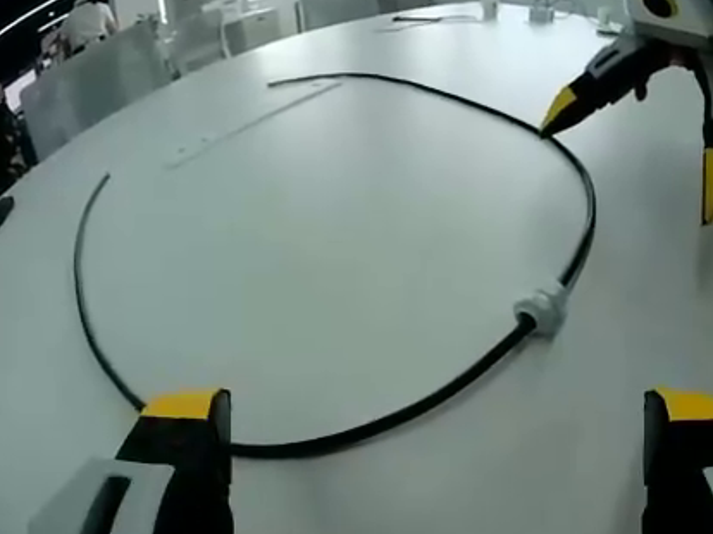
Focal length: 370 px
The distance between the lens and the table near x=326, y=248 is 25.3 cm.
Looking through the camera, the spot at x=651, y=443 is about 6.3 cm away.
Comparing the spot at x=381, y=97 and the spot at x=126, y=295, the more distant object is the spot at x=381, y=97.
